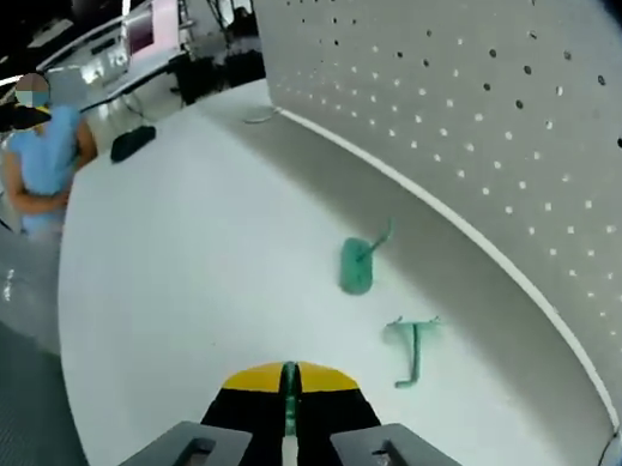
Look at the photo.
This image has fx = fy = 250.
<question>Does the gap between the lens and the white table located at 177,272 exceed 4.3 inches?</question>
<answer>yes</answer>
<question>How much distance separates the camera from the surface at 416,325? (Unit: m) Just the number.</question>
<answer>0.147</answer>
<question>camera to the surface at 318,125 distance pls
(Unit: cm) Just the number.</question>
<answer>31.5</answer>
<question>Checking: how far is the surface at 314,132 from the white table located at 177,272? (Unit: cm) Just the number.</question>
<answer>24.2</answer>
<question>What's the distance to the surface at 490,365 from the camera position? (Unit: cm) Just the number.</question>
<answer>12.8</answer>
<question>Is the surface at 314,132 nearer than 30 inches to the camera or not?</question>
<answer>yes</answer>
